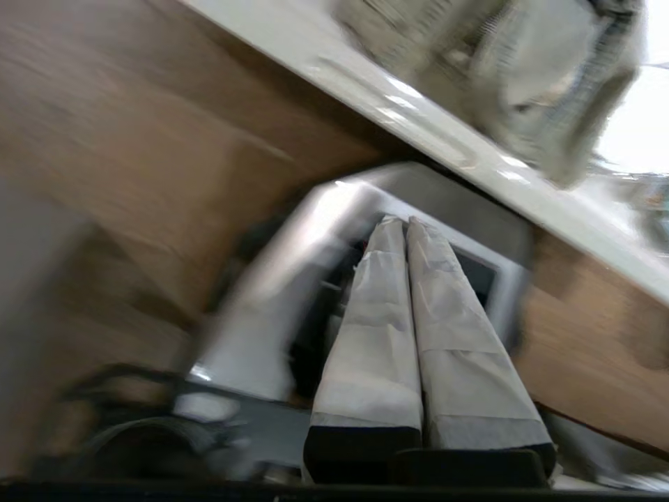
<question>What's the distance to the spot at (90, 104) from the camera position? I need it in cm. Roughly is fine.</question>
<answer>80 centimeters</answer>
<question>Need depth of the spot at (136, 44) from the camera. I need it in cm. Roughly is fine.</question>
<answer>78 centimeters</answer>
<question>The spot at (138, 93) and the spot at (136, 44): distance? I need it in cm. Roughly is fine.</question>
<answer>8 centimeters</answer>
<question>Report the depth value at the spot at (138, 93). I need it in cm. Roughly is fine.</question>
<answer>81 centimeters</answer>
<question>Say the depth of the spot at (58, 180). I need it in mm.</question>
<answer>835 millimeters</answer>
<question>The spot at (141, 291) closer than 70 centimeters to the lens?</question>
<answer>no</answer>
